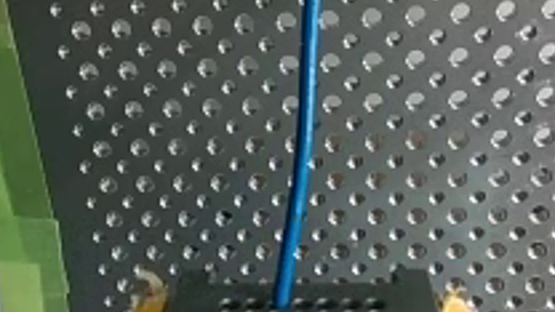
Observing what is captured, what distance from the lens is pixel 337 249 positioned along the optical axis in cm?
42.2

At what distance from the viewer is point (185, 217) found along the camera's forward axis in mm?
427

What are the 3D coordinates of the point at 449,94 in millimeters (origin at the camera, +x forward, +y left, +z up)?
(383, -82, 29)

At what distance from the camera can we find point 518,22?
36.8 centimetres

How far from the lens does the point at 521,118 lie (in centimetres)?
38.5

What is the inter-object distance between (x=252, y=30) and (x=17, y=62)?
119 millimetres

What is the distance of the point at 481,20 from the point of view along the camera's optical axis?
0.370 m

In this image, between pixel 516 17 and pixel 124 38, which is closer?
pixel 516 17

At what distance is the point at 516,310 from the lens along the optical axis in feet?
1.370

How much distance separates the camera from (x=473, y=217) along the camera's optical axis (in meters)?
0.403

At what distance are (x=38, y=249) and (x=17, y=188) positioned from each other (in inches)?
1.45

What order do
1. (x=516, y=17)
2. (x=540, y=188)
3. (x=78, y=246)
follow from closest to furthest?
1. (x=516, y=17)
2. (x=540, y=188)
3. (x=78, y=246)

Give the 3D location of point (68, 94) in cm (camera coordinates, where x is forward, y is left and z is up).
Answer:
(40.9, 10.5, 3.0)

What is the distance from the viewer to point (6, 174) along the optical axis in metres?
0.429

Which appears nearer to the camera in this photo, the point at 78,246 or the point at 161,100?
the point at 161,100

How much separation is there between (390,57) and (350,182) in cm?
6.6

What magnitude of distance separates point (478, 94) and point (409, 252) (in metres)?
0.090

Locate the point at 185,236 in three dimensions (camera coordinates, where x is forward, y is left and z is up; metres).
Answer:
(0.427, 0.049, -0.043)

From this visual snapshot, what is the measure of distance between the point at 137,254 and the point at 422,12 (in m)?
0.196

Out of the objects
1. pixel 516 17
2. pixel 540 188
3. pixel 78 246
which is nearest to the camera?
pixel 516 17

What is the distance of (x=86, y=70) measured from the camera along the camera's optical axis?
15.96 inches

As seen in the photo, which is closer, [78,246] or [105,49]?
[105,49]

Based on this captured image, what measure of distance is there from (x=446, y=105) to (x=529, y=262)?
0.312 ft
